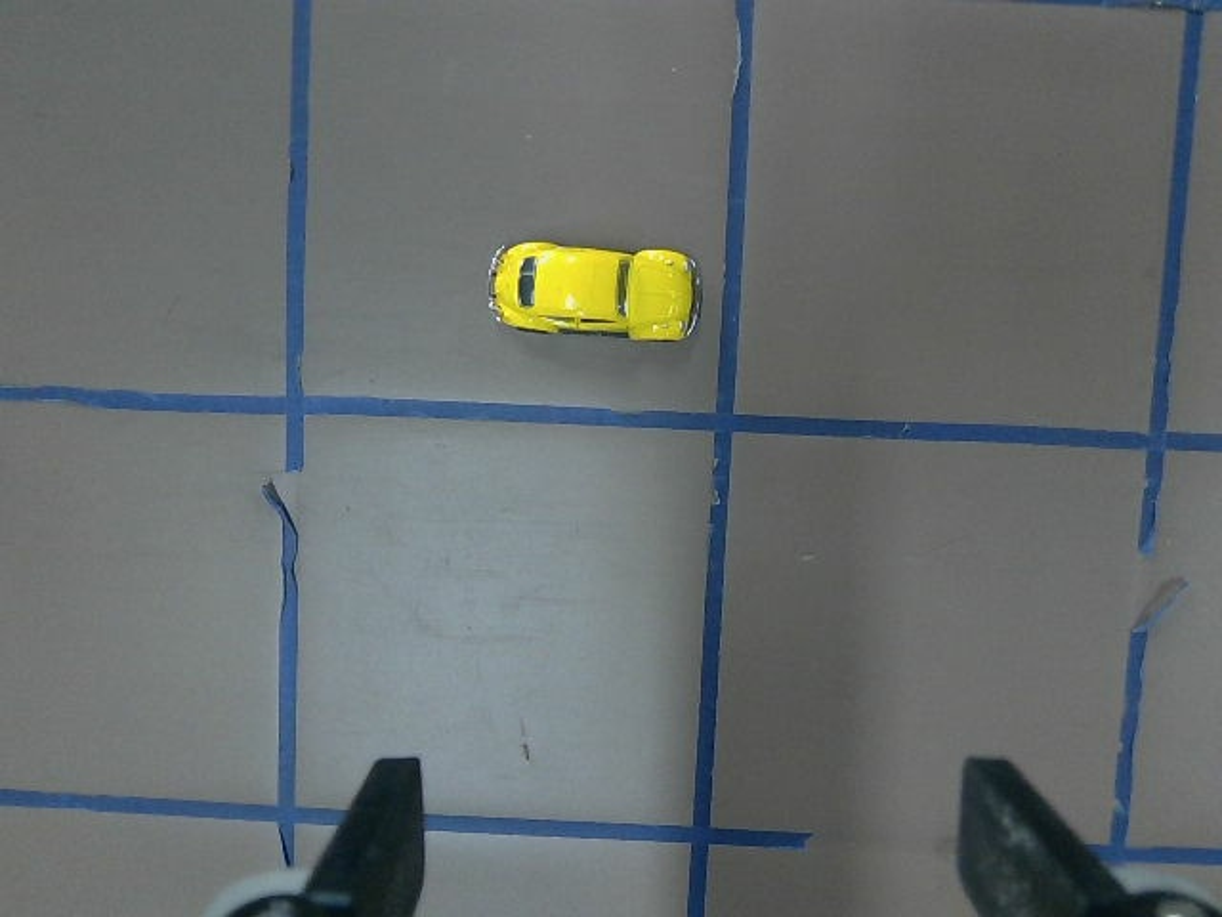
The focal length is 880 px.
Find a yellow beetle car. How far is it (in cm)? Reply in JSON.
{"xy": [548, 287], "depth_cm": 45.1}
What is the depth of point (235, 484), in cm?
49.9
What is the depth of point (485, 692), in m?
0.507
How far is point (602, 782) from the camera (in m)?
0.510
